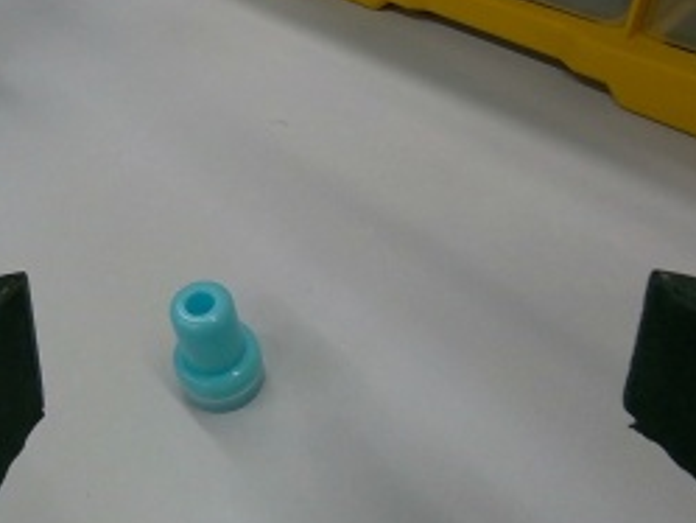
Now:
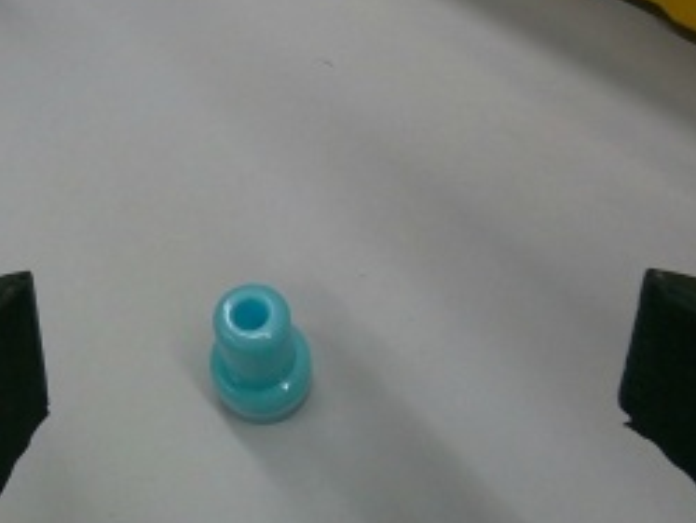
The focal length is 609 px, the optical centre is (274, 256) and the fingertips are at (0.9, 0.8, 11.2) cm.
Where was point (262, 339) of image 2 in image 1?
[209, 322]
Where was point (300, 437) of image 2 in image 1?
[257, 424]
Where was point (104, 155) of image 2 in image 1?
[88, 205]
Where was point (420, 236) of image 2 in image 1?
[361, 254]
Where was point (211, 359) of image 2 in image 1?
[174, 357]
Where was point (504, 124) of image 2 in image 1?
[436, 163]
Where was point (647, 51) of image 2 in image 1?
[554, 98]
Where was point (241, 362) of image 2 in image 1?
[195, 349]
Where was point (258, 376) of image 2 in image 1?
[211, 363]
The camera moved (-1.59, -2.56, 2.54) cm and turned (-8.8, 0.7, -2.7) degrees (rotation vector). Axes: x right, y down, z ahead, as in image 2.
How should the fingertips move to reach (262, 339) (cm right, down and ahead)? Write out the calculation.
Match in image 1: (209, 322)
Lens distortion: small
Without the rotation = (209, 322) rotated by (8.8, -0.7, 2.7) degrees = (201, 225)
Shift in y = 225 - 339 = -114 px
Pixels from centre = 225 - 256 = -31 px
Depth = (focal length * move down - pixels from centre * move ahead) / shift = (609 * (-2.56) - (-31) * 2.54) / (-114) = (-1559.04 - (-78.74)) / (-114) = -1480.3 / (-114) = 13.0 cm
Right of the camera = (x - centre x) * depth / focal length = (262 - 274) * 13.0 / 609 = -0.3 cm
Down from the camera = (y - centre y) * depth / focal length = (339 - 256) * 13.0 / 609 = 1.8 cm
Offset = (right, down, depth) - fingertips = (-0.3, 1.8, 13.0) - (0.9, 0.8, 11.2) = (-1.2, 1.0, 1.8) cm
Between the fingers? maybe
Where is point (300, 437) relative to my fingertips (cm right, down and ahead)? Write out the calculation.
Match in image 1: (257, 424)
Lens distortion: small
Without the rotation = (257, 424) rotated by (8.8, -0.7, 2.7) degrees = (245, 326)
Shift in y = 326 - 437 = -111 px
Pixels from centre = 326 - 256 = 70 px
Depth = (focal length * move down - pixels from centre * move ahead) / shift = (609 * (-2.56) - 70 * 2.54) / (-111) = (-1559.04 - 177.8) / (-111) = -1736.84 / (-111) = 15.6 cm
Right of the camera = (x - centre x) * depth / focal length = (300 - 274) * 15.6 / 609 = 0.7 cm
Down from the camera = (y - centre y) * depth / focal length = (437 - 256) * 15.6 / 609 = 4.6 cm
Offset = (right, down, depth) - fingertips = (0.7, 4.6, 15.6) - (0.9, 0.8, 11.2) = (-0.2, 3.8, 4.4) cm
Between the fingers? no
